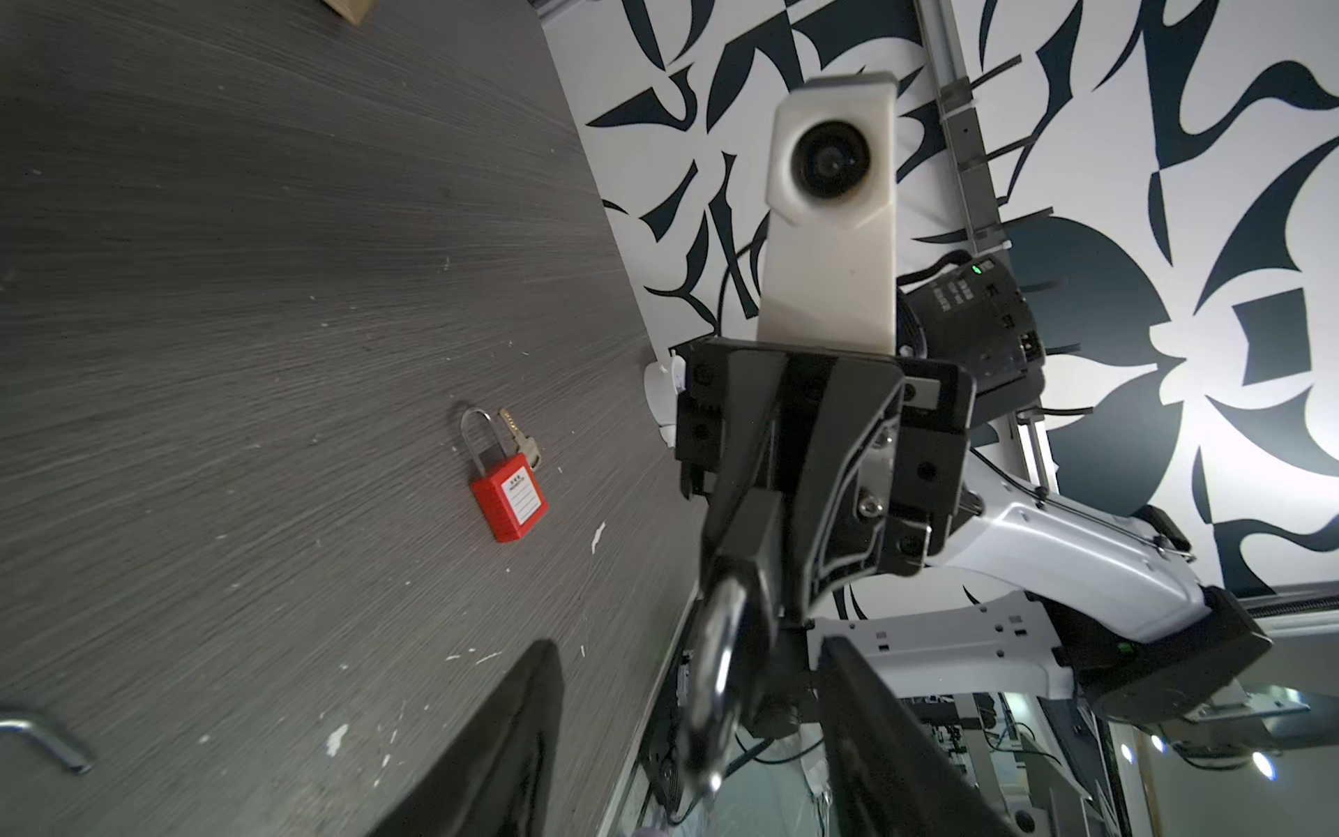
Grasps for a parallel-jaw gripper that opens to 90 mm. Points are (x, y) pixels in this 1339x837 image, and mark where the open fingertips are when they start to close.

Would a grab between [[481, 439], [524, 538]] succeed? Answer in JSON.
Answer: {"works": true}

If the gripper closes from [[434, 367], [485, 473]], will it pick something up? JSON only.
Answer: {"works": false, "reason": "finger_hits_object"}

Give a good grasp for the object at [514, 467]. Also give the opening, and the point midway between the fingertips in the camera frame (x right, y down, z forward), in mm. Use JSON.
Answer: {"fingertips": [[498, 551], [506, 450]], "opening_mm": 68, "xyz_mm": [-130, 64, 330]}

